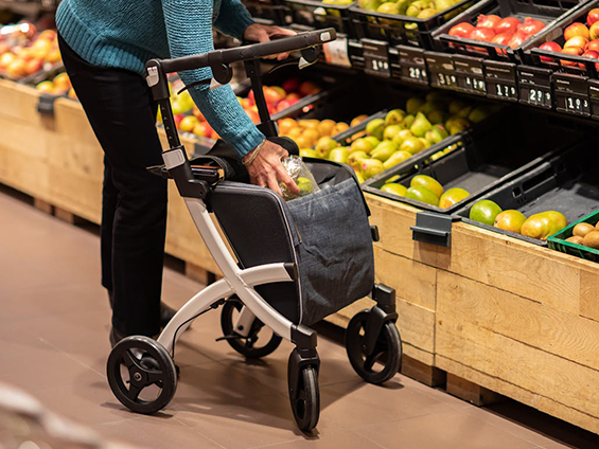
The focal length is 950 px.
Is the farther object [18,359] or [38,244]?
[38,244]

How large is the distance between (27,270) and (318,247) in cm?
216

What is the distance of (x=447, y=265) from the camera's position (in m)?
3.12

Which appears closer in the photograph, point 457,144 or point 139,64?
point 139,64

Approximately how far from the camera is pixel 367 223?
291 cm

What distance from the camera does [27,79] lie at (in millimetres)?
5554

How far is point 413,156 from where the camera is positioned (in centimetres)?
360

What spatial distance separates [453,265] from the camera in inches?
122

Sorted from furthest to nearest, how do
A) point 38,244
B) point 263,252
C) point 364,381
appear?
point 38,244, point 364,381, point 263,252

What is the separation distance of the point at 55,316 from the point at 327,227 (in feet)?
5.24

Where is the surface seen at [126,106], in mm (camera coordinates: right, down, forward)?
(-547, -374, 3021)

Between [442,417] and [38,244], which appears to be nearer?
[442,417]

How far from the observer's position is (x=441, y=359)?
3206mm

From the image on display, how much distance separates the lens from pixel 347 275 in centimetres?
283

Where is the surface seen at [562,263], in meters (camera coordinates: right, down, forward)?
(0.76, 0.11, 2.74)

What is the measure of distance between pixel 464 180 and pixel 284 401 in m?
1.13

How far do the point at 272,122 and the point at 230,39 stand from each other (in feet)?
4.96

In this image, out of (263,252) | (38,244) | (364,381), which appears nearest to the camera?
(263,252)

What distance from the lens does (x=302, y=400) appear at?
2.84 metres

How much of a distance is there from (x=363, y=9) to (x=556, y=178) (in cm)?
110

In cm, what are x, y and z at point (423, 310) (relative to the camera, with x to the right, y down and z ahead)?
(42, 29, 324)

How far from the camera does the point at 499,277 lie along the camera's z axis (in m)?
2.95

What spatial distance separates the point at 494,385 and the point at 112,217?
1.51 m
